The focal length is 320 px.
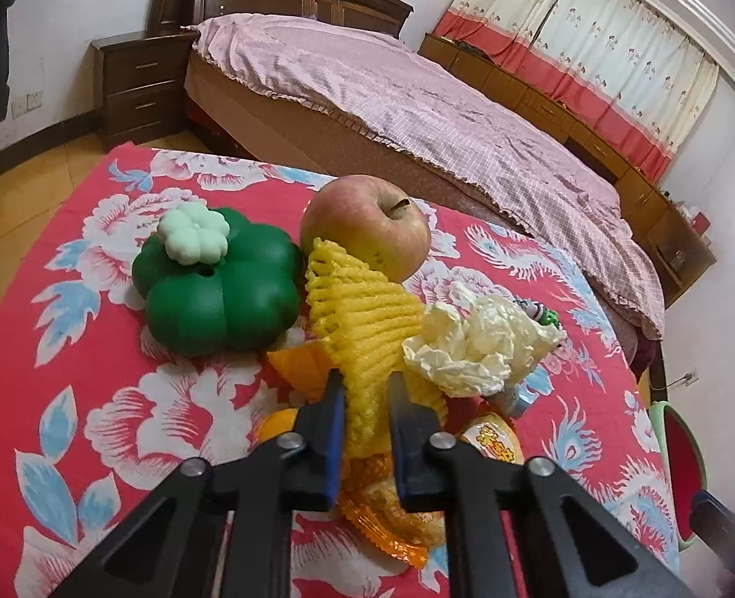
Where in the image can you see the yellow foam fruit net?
(362, 317)

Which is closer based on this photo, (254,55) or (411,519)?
(411,519)

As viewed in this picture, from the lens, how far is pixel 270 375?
0.487 feet

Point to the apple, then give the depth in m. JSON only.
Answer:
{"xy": [367, 223], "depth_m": 0.155}

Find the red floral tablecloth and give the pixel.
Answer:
(87, 421)

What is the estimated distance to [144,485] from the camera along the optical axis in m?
0.093

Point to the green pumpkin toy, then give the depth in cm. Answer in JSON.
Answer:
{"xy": [217, 295], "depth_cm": 13.5}

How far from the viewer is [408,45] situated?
235.1cm

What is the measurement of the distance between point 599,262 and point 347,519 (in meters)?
0.723

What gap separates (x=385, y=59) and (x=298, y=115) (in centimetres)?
97.4

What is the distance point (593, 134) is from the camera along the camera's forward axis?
199.7cm

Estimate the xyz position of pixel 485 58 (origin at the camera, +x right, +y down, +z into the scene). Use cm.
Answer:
(109.4, -222.9, 222.2)

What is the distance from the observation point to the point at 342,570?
100 millimetres

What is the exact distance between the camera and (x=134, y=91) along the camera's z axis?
33.24 inches

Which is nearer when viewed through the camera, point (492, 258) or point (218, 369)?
point (218, 369)

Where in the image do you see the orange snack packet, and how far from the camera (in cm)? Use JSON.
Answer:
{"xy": [390, 515], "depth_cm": 11.1}

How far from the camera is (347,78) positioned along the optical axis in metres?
0.798

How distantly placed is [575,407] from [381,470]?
0.596ft

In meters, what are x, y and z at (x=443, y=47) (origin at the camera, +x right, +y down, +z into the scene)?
(0.730, -2.429, 2.350)

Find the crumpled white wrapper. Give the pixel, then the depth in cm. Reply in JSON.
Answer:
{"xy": [473, 343], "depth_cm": 13.2}

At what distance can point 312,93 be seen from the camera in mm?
738

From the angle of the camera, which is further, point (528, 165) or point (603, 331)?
point (528, 165)

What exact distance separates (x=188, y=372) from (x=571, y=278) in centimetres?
39.9
